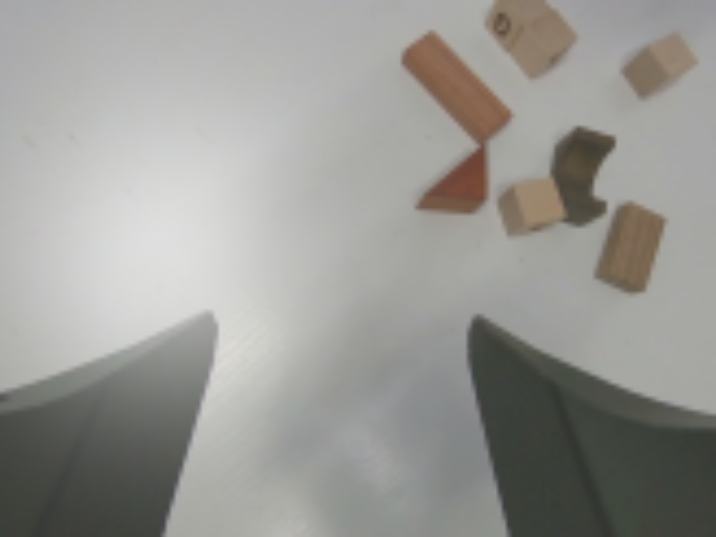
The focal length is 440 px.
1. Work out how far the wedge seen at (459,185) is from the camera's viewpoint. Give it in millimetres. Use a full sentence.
The wedge seen at (459,185) is at a depth of 286 millimetres.
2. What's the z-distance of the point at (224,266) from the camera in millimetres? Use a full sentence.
In this image, the depth of the point at (224,266) is roughly 290 millimetres.
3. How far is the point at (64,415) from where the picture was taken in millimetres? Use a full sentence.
The camera is separated from the point at (64,415) by 75 millimetres.
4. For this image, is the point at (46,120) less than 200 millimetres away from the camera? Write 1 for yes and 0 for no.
0
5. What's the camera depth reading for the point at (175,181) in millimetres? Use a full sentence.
Looking through the camera, the point at (175,181) is about 298 millimetres away.
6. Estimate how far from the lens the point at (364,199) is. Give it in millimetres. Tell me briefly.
The point at (364,199) is at a depth of 308 millimetres.
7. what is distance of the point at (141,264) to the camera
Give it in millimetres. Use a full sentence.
The image puts the point at (141,264) at a depth of 285 millimetres.
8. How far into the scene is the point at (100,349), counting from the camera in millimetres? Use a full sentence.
In this image, the depth of the point at (100,349) is roughly 272 millimetres.
